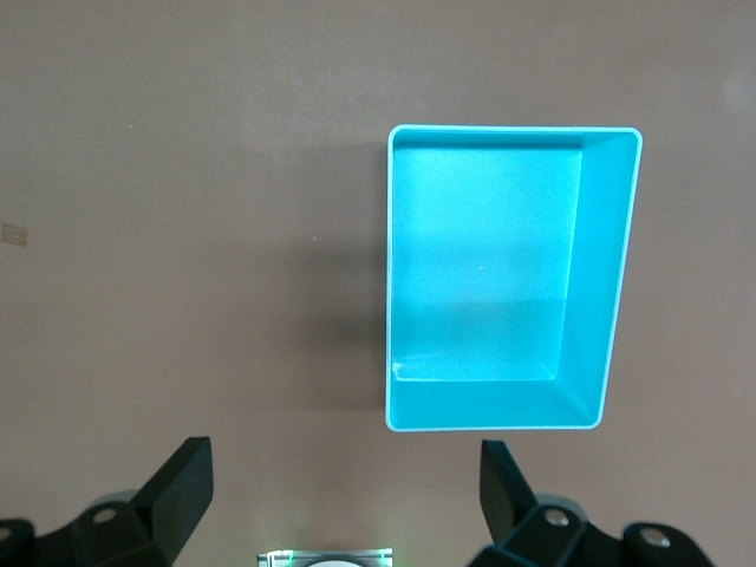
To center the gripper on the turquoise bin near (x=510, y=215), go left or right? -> The answer is right.
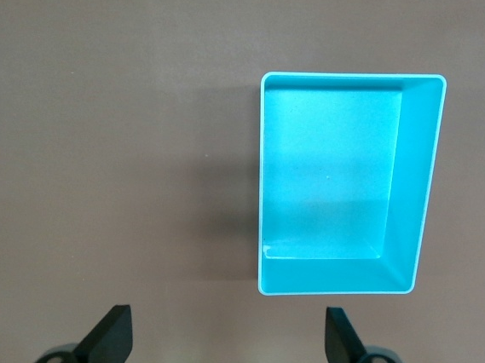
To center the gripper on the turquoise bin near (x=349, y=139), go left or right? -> The answer is right.
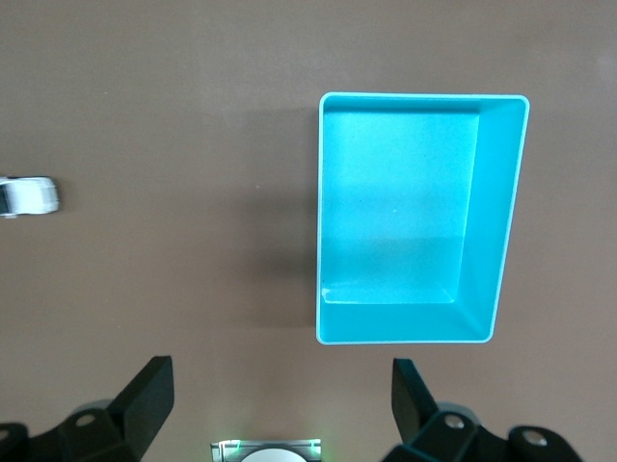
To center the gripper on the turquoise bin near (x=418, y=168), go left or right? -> The answer is right.
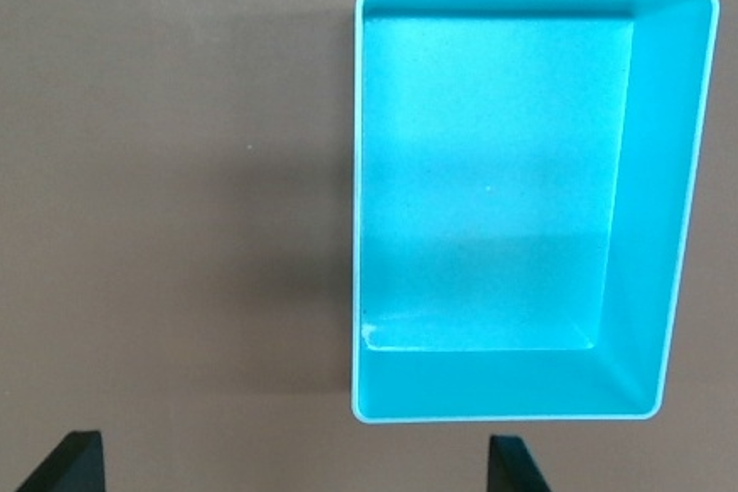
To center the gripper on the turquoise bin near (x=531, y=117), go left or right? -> The answer is right.
